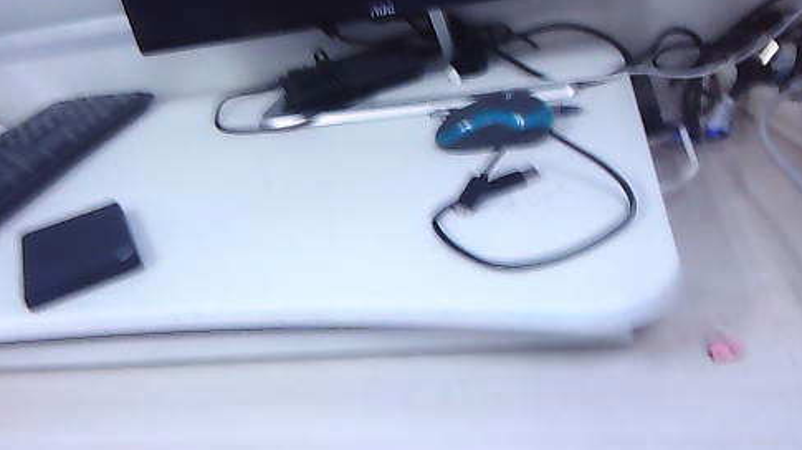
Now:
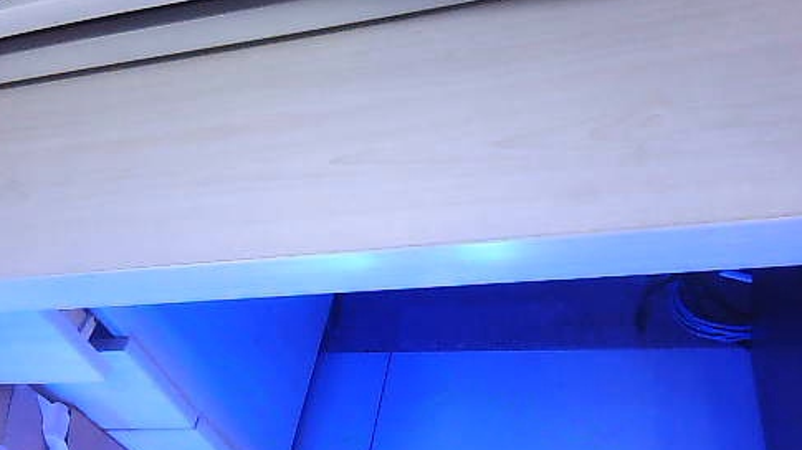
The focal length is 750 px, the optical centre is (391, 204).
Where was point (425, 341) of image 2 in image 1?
out of view
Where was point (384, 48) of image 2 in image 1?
[388, 384]
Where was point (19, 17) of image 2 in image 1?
[75, 323]
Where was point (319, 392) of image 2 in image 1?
out of view
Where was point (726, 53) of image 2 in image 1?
[669, 438]
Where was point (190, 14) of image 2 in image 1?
[225, 333]
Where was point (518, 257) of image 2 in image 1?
out of view
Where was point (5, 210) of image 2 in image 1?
out of view
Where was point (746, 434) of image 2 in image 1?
out of view
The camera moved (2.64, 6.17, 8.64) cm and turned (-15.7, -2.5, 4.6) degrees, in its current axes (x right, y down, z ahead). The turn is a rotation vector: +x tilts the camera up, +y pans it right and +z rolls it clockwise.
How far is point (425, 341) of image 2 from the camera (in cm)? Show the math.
In image 1: out of view, so can't triangulate
Estimated depth ≈ 104.0 cm
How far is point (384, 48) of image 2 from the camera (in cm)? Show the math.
In image 1: (388, 384)
Lens distortion: small
Corrected for the turn = (388, 384) rotated by (15.7, 2.5, -4.6) degrees = (426, 174)
Disparity in y = 174 - 48 = 126 px
Pixels from centre = 174 - 204 = -30 px
Depth = (focal length · move down - pixels from centre · move ahead) / disparity = (750 · 6.17 - (-30) · 8.64) / 126 = (4627.5 - (-259.2)) / 126 = 4886.7 / 126 = 38.8 cm
